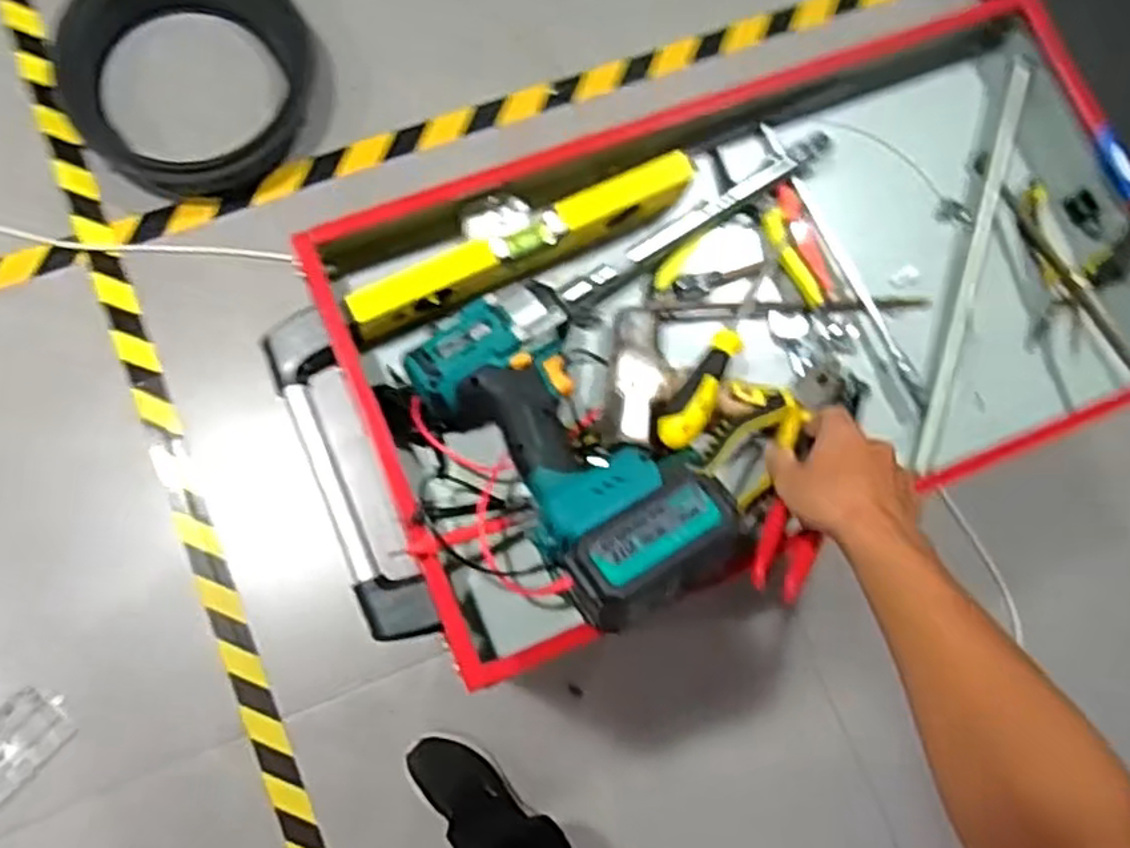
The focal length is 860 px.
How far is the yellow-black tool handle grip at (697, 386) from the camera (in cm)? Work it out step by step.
Opposite edges: (740, 337), (661, 445)
Physical size across the view ≈ 10.1 cm
Size in the image = √((740 - 661)² + (445 - 337)²) = 134 px
Distance = focal length × physical size / size in the image = 860 × 10.1 / 134 = 64.8 cm
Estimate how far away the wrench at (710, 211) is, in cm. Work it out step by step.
Opposite edges: (562, 306), (832, 140)
Physical size across the view ≈ 25.8 cm
Size in the image = √((832 - 562)² + (306 - 140)²) = 317 px
Distance = focal length × physical size / size in the image = 860 × 25.8 / 317 = 70.0 cm
